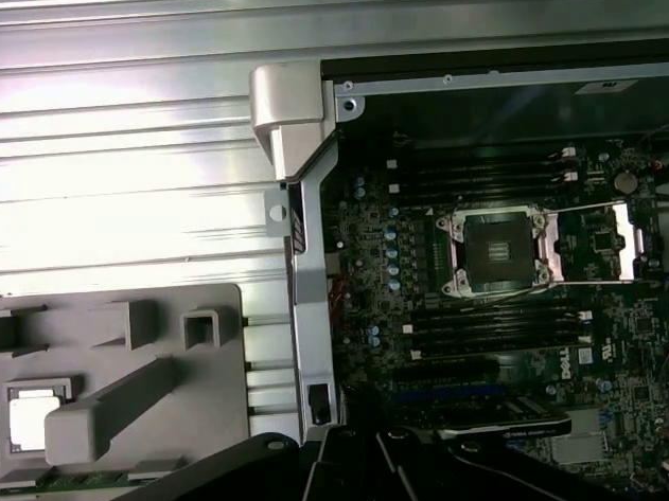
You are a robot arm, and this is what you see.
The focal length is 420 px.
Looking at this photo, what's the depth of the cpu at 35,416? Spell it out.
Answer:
thirty-four centimetres
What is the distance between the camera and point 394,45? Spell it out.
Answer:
thirty-eight centimetres
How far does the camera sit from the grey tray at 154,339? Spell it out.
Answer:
thirty-six centimetres
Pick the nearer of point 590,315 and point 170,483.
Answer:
point 170,483
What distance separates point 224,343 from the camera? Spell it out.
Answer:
thirty-four centimetres
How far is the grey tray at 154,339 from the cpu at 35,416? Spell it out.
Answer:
eleven centimetres
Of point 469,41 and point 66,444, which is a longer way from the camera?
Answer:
point 469,41
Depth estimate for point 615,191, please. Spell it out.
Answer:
thirty-six centimetres
